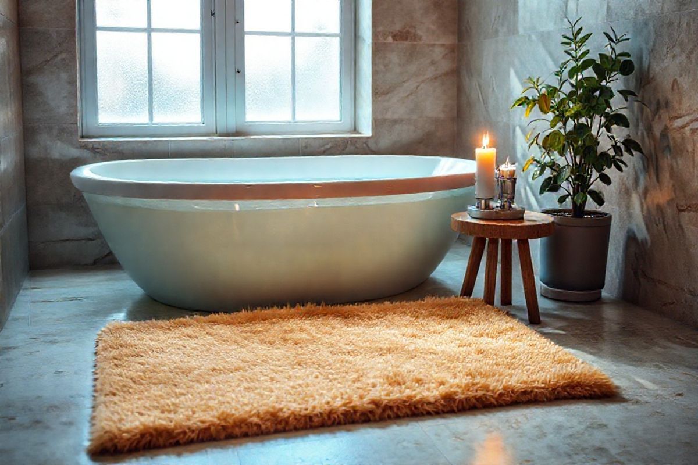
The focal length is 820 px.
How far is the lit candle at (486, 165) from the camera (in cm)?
309.0
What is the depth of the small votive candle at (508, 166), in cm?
309.0
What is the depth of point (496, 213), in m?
3.06
